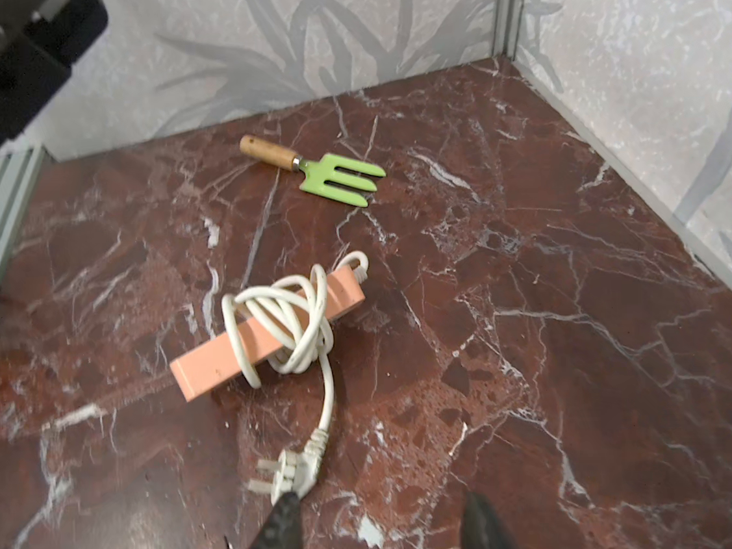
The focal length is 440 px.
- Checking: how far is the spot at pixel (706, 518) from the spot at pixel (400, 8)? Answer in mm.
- ~652 millimetres
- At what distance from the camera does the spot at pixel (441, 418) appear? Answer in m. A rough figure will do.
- The camera is 0.36 metres from the spot at pixel (441, 418).
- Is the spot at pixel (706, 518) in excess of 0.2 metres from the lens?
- Yep
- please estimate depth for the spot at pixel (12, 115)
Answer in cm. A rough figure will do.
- Its depth is about 13 centimetres.
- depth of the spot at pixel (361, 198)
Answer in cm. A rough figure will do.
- It's roughly 51 centimetres from the lens.
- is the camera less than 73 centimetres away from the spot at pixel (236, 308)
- Yep
